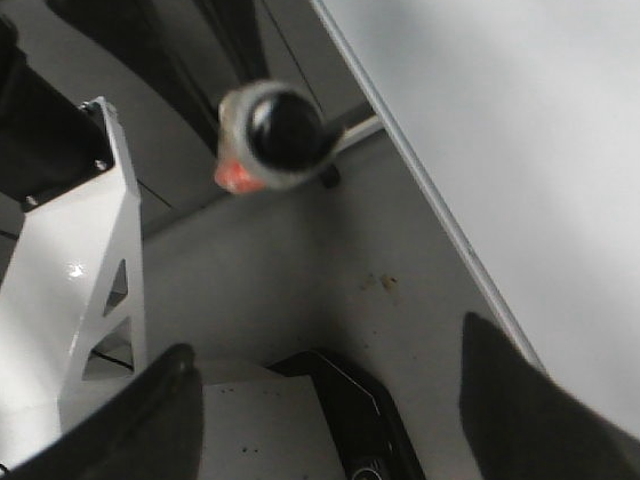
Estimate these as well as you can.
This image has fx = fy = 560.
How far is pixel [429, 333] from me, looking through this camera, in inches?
43.5in from the camera.
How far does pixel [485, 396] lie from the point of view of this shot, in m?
Close to 0.100m.
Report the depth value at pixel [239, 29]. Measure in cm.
18.1cm, roughly.
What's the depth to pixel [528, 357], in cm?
Approximately 40.6cm.
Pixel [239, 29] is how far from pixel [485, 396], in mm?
It comes to 137mm.
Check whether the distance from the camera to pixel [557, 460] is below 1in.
No
